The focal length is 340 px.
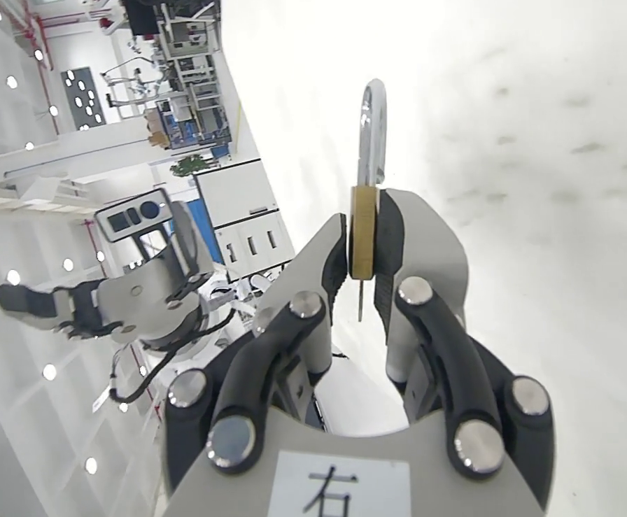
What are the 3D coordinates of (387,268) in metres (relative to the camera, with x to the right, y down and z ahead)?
(0.024, 0.003, 0.103)

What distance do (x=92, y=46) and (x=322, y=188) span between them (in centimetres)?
726.8

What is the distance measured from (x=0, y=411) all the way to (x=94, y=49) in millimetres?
5431

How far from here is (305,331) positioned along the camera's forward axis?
0.08 m

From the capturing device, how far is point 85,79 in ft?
18.07

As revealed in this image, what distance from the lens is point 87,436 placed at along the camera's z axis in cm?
467.0

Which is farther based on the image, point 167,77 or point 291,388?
point 167,77

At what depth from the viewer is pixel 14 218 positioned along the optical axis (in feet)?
14.71

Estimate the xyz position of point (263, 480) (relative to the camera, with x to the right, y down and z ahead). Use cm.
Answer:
(-0.8, 3.6, 5.9)

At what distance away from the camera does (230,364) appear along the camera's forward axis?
8.4 centimetres

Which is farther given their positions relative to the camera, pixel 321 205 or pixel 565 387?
pixel 321 205

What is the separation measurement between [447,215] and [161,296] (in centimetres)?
23.3

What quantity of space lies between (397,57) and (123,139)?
5768 millimetres

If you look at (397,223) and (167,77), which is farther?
(167,77)

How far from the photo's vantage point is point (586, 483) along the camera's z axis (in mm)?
132

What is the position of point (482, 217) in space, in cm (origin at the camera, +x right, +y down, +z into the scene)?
(6.7, -1.6, 12.6)

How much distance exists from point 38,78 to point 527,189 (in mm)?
7609

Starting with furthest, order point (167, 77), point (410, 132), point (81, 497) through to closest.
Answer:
point (167, 77) → point (81, 497) → point (410, 132)

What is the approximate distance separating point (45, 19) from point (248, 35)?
7429 millimetres

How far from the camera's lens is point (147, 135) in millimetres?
5016

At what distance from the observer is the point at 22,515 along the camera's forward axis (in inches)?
132.63

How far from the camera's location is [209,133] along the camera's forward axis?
210.04 inches

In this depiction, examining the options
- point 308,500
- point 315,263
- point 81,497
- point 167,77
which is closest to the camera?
point 308,500
